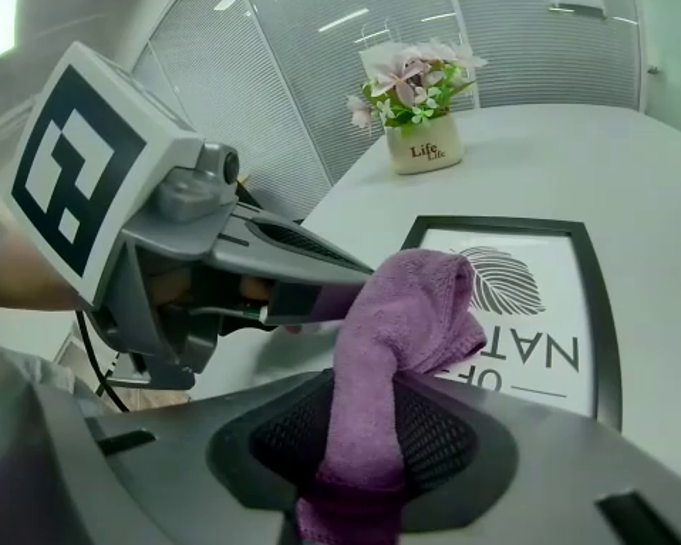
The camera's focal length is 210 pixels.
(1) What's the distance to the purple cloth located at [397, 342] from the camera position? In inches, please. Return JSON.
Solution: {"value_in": 3.9}
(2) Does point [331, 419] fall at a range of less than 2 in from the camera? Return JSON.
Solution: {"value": false}
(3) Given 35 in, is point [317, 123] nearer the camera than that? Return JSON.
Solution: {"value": false}
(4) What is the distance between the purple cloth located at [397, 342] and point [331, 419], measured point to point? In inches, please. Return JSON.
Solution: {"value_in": 1.9}
